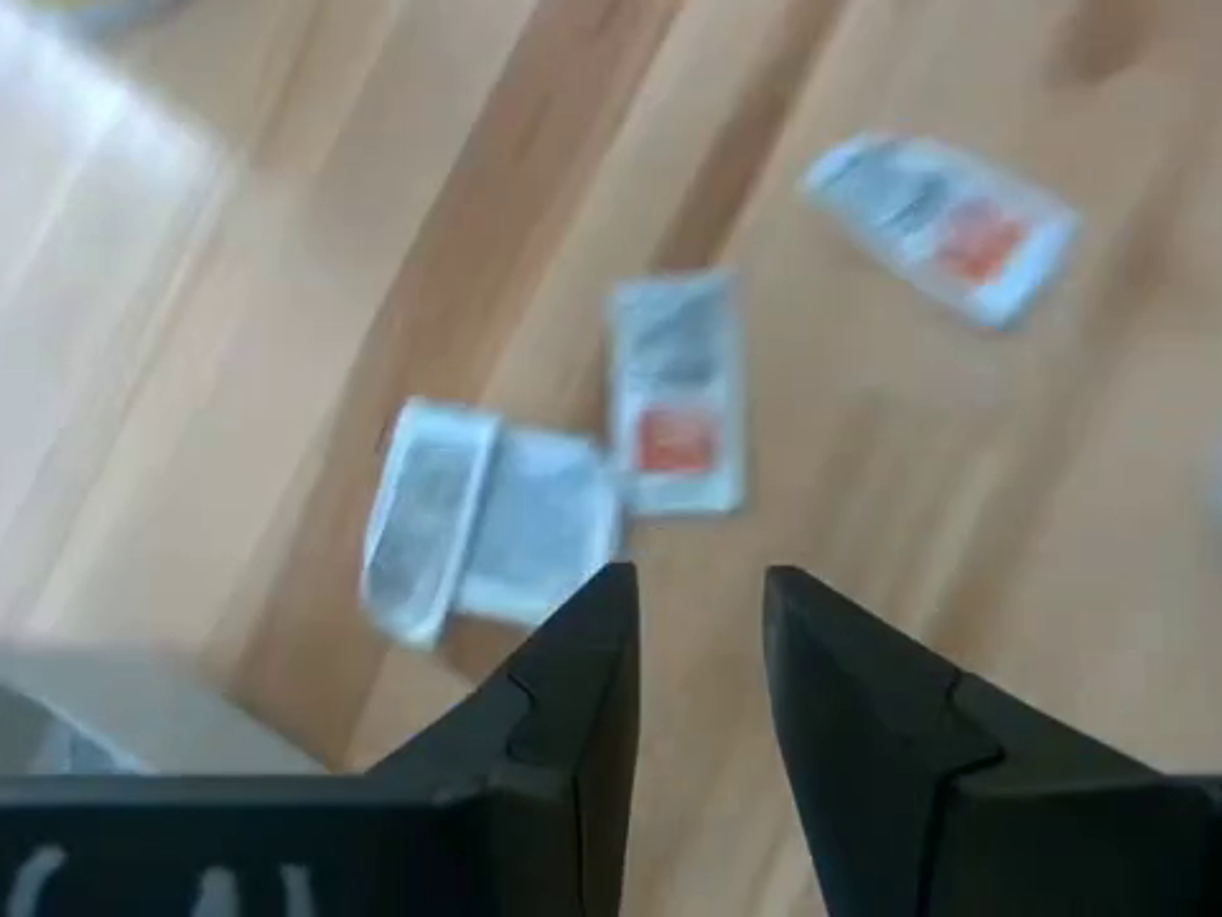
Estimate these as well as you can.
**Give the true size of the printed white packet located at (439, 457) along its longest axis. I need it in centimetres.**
6.6 centimetres

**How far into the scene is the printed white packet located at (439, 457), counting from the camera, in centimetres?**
23.1 centimetres

